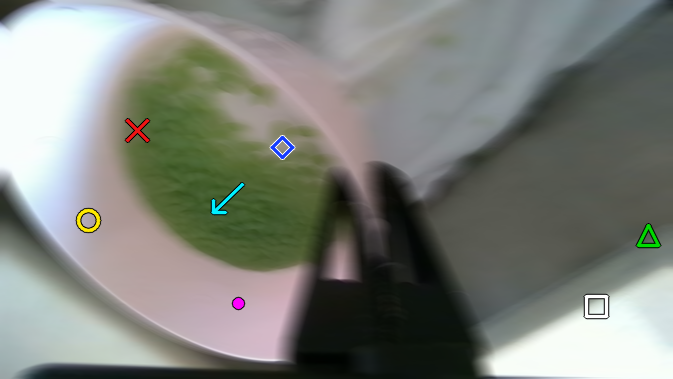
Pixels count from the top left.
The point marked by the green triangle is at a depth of 0.182 metres.
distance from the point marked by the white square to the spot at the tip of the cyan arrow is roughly 0.196 metres
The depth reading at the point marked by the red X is 0.159 metres.
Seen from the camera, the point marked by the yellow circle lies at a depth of 0.160 metres.
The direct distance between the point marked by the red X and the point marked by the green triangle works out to 0.256 metres.
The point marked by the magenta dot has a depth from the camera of 0.178 metres.
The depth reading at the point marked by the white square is 0.178 metres.
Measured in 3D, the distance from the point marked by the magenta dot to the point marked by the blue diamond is 0.083 metres.
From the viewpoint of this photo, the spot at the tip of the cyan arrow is 0.170 metres away.
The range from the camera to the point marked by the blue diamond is 0.155 metres.
